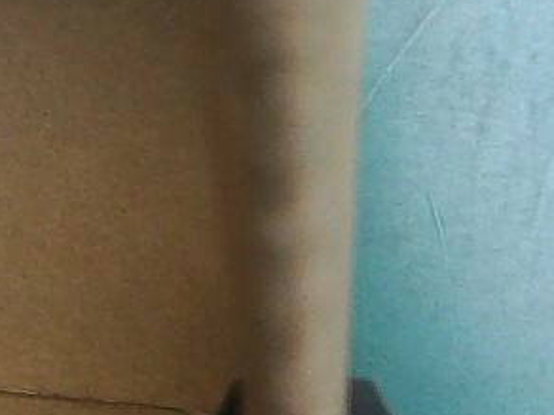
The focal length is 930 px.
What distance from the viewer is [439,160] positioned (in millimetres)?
218

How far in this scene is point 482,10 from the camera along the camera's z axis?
0.721ft

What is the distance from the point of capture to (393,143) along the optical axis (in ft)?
0.721

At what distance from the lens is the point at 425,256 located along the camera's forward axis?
217 millimetres

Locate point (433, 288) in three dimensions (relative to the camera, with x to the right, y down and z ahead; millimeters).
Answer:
(36, 19, 216)

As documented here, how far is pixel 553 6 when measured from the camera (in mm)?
218

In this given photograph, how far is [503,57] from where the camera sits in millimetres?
219

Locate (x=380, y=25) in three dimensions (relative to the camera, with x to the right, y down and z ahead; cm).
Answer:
(2.5, -4.3, 22.2)

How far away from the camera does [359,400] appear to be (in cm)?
11.0

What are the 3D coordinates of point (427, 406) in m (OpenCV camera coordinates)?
(0.035, 0.046, 0.215)

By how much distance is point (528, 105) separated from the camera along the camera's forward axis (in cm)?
21.7

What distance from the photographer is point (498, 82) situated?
218 mm

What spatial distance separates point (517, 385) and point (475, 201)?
0.141ft
